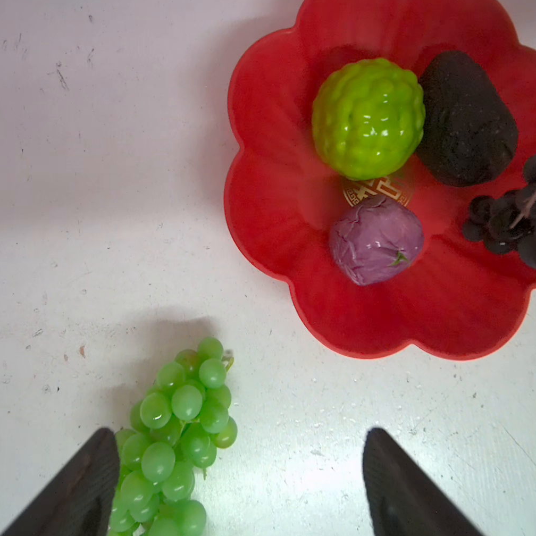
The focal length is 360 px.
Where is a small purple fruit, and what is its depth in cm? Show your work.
Pixel: (376, 239)
Opposite edges: (350, 209), (402, 270)
Apparent size = √((402 - 350)² + (270 - 209)²) = 80 px
Actual size ≈ 5.0 cm
Depth = focal length × actual size / apparent size = 360 × 5.0 / 80 = 22.5 cm
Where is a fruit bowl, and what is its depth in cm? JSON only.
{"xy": [451, 308], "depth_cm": 25.5}
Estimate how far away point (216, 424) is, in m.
0.22
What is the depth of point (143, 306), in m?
0.27
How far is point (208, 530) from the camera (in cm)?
25.7
